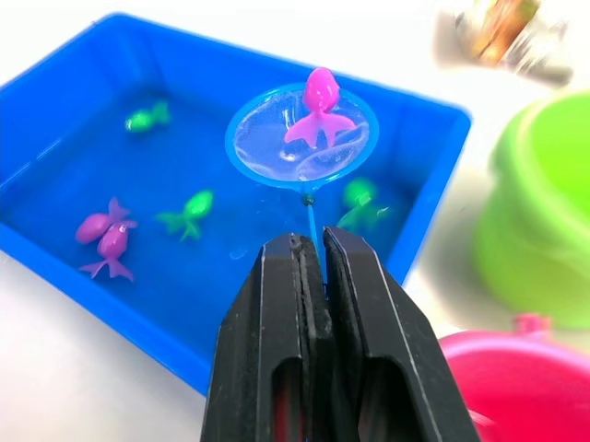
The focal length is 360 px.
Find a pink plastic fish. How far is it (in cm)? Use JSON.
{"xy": [323, 89], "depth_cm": 18.1}
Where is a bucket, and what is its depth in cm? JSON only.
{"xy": [531, 239], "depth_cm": 15.2}
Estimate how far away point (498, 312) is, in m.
0.21
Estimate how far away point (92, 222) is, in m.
0.24
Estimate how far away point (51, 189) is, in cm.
27.6
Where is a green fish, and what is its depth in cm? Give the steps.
Position in the image: (197, 207)
Endpoints: (184, 206), (199, 235)
Apparent size = √((199 - 184)² + (235 - 206)²) = 33 px
True size ≈ 2.2 cm
Distance = focal length · true size / apparent size = 360 · 2.2 / 33 = 24.0 cm
